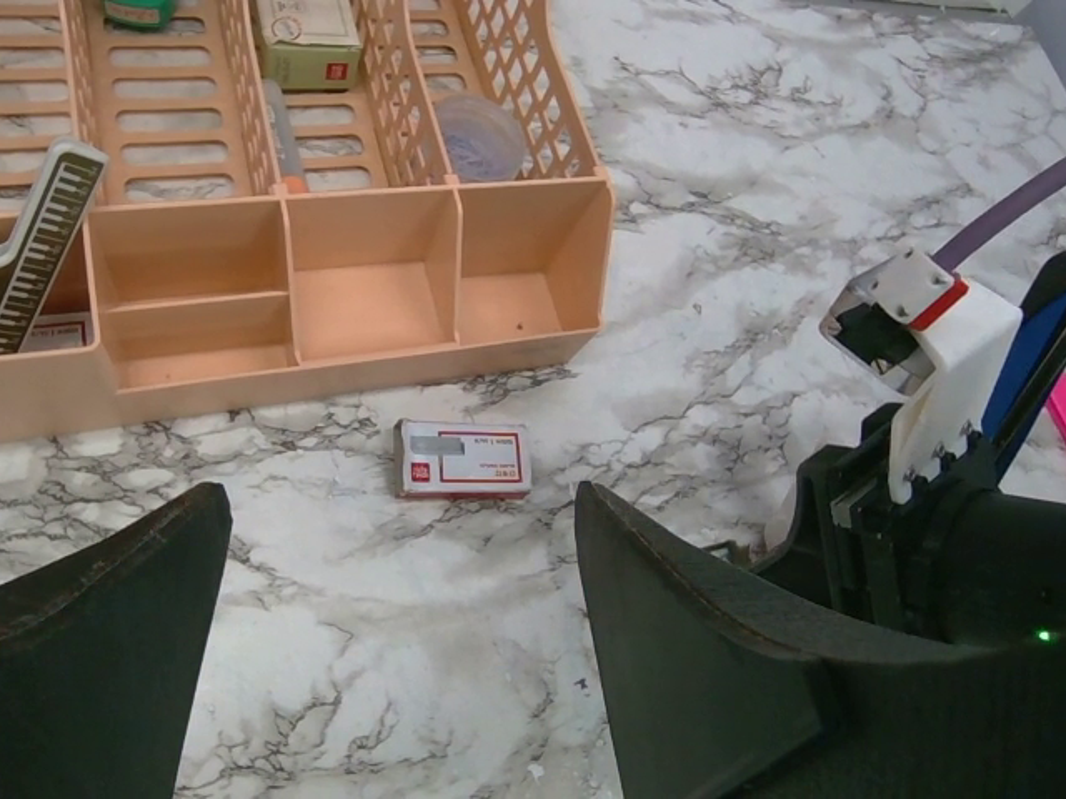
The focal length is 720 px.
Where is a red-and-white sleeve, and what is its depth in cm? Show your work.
Pixel: (463, 458)
Edge pixels: (395, 458), (528, 458)
Span in the image = 528 − 395 = 133 px
Actual span ≈ 6.9 cm
Depth = focal length × actual span / span in the image = 720 × 6.9 / 133 = 37.4 cm
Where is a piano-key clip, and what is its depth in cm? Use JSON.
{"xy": [5, 267], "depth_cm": 27.7}
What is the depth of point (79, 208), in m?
0.28
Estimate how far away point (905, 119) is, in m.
0.58
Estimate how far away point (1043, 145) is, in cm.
61.1
